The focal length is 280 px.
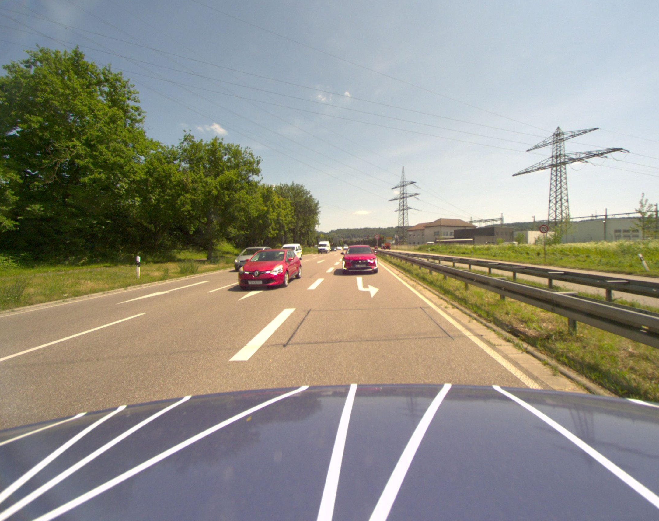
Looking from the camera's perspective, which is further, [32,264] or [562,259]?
[562,259]

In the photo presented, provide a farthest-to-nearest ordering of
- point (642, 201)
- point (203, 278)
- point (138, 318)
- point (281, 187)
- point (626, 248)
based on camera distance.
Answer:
point (281, 187)
point (642, 201)
point (626, 248)
point (203, 278)
point (138, 318)

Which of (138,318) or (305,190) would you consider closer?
(138,318)

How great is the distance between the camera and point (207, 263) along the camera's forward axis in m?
22.8

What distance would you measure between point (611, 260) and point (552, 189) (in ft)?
139

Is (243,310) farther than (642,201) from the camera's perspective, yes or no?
No

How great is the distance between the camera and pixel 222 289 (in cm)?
1153

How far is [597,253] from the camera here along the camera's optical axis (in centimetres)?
2216

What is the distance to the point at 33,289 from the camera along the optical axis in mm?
10789

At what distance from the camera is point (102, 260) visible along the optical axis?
889 inches

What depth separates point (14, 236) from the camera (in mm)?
20054

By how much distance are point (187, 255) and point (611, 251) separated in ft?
136

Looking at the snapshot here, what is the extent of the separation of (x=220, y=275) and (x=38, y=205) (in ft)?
37.8

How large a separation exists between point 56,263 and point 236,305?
18.1m

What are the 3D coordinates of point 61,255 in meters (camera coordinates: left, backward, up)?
(17.34, -19.80, 0.40)

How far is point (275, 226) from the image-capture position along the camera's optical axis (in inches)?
1362

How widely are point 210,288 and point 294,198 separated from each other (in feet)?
132

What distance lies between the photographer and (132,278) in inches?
557

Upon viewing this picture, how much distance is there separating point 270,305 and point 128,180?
18.9 m

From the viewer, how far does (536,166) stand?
52.5 meters

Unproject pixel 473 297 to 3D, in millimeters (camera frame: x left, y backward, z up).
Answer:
(-3930, -7244, -1007)

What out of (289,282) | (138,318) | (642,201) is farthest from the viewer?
(642,201)

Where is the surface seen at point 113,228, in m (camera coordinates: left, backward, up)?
(18.99, -26.36, 2.90)
